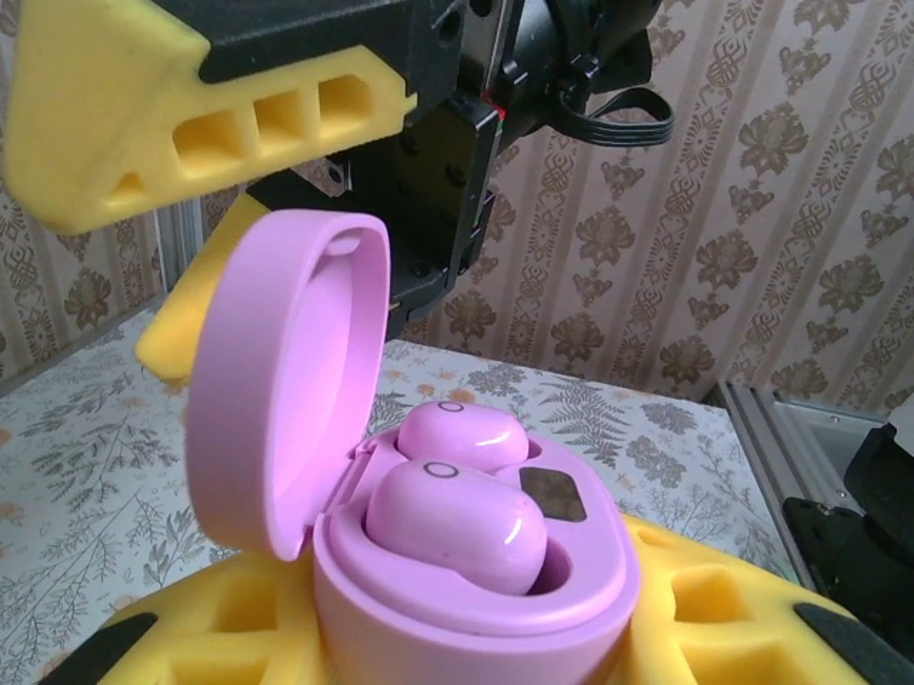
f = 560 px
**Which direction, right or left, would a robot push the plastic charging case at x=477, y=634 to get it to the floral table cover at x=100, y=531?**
Left.

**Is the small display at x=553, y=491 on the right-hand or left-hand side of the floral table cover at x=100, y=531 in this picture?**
Right.

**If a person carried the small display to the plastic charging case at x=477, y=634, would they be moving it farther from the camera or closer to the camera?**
Closer.

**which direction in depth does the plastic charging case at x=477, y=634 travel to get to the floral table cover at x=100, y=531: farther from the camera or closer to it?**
Farther.

